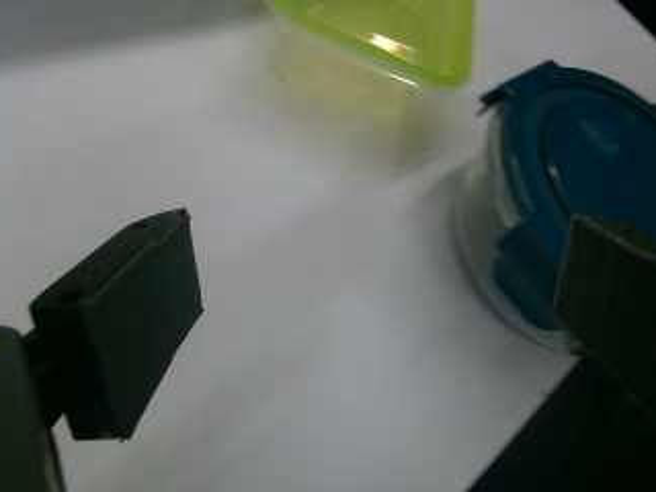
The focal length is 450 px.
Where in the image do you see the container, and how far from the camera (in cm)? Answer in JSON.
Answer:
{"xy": [622, 175], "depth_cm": 19.3}

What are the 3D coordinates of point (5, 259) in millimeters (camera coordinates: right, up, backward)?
(-117, -5, -166)

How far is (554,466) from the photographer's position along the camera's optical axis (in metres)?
0.196

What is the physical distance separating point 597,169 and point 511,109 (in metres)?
0.046

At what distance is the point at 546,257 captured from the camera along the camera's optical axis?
159 millimetres

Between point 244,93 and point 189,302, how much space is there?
16.8cm

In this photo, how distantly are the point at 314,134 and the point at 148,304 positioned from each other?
17.5 cm

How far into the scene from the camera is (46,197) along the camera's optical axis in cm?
18.0

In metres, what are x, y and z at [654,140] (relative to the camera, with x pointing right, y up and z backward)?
(0.164, 0.053, -0.214)

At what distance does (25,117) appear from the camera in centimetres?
19.2

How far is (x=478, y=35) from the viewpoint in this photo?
0.332 metres

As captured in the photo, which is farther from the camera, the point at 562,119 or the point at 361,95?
the point at 361,95

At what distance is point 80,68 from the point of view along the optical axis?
0.212m

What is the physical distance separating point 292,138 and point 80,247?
0.366 ft

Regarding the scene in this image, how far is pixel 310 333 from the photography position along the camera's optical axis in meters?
0.189

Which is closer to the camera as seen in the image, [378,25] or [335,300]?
[335,300]

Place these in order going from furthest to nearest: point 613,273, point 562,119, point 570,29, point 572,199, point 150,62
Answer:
1. point 570,29
2. point 150,62
3. point 562,119
4. point 572,199
5. point 613,273

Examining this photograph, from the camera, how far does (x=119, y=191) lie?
0.191 meters
